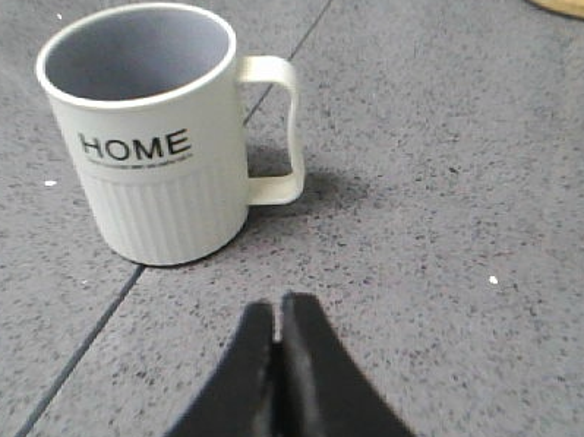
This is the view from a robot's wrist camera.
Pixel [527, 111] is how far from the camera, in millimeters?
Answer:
405 mm or so.
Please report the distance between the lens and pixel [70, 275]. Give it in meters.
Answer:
Around 0.340 m.
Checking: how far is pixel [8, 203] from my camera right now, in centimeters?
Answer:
That's 37.8 cm.
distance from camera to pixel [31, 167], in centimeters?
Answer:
The depth is 39.9 cm.
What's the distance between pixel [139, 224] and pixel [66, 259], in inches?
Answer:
Approximately 2.1 in.
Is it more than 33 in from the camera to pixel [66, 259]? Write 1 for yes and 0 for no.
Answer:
0
